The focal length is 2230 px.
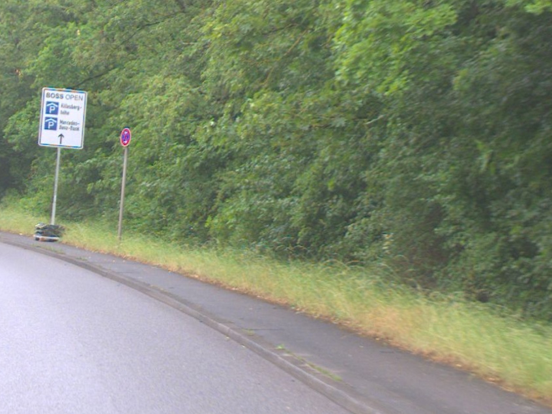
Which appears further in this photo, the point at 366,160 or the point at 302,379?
the point at 366,160

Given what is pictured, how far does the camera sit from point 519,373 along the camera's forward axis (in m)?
17.4

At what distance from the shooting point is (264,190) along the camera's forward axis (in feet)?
143

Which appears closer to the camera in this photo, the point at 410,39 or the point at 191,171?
the point at 410,39

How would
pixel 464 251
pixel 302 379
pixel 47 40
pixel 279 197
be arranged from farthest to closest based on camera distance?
1. pixel 47 40
2. pixel 279 197
3. pixel 464 251
4. pixel 302 379

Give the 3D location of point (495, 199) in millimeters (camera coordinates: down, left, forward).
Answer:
(-82, -2610, 26782)

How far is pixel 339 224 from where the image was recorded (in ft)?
131

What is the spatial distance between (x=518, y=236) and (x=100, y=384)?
9.73 meters

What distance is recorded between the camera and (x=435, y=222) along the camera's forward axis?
3130 centimetres

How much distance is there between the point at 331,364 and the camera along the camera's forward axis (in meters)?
19.1

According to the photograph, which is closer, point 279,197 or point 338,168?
point 338,168

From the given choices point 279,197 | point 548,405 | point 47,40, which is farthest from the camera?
point 47,40

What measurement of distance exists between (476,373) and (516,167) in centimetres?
540

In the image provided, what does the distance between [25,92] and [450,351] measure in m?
57.0

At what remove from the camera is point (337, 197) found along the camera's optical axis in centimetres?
3974

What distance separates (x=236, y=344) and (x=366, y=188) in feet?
54.8

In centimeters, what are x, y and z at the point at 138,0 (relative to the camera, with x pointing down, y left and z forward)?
(-603, 405, 6568)

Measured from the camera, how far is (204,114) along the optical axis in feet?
178

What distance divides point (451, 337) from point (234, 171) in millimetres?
32895

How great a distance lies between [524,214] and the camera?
26.8 m

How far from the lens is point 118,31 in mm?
65766

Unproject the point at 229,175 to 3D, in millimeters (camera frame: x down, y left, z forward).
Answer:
(-740, 1126, 53575)

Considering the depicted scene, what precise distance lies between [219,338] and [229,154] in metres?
29.5
